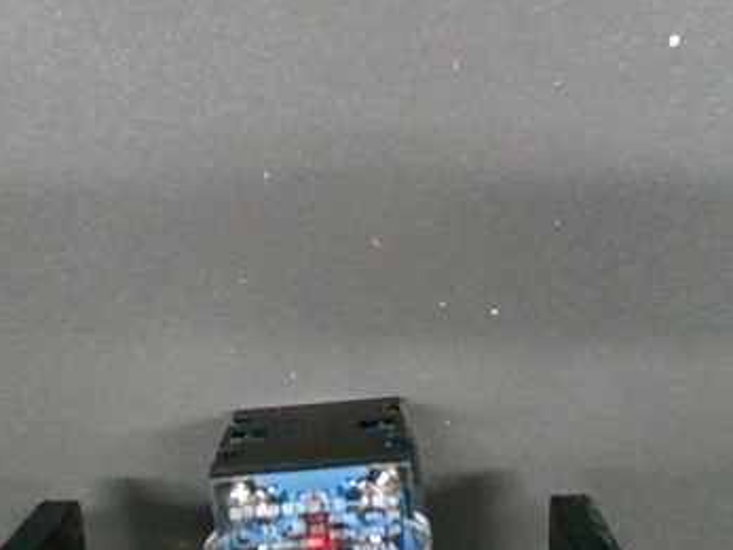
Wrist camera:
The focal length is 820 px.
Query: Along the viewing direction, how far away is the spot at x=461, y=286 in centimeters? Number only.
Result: 15.7
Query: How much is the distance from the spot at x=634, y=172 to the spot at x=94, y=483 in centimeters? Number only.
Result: 12.1
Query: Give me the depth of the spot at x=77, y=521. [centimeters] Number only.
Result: 15.0
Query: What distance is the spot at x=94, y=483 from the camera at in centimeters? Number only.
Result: 16.5
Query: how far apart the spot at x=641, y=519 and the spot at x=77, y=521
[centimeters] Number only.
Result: 11.0
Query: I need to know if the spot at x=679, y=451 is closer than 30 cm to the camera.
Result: yep
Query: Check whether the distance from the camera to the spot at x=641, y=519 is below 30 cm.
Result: yep
